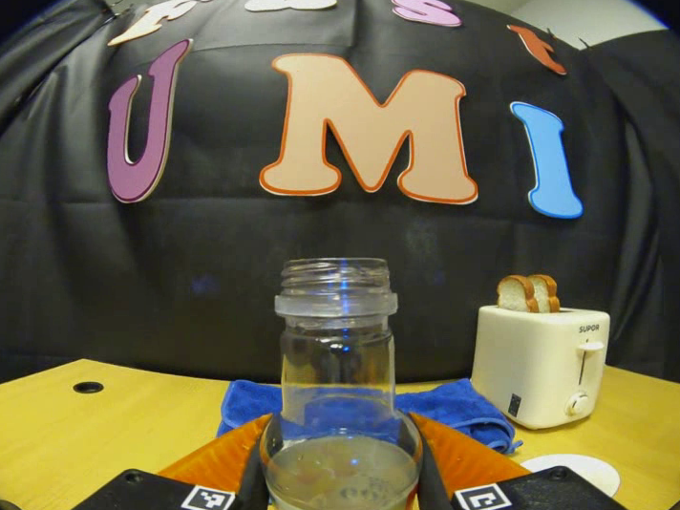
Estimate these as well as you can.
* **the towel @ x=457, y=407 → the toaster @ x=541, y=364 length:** 11.5 centimetres
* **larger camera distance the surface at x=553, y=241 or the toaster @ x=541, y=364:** The surface at x=553, y=241
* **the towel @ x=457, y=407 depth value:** 29.6 centimetres
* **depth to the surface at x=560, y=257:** 50.1 centimetres
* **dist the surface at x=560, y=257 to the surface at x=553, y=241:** 4.1 centimetres
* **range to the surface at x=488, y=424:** 24.2 centimetres
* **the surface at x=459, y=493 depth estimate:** 5.5 centimetres
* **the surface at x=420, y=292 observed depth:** 49.9 centimetres
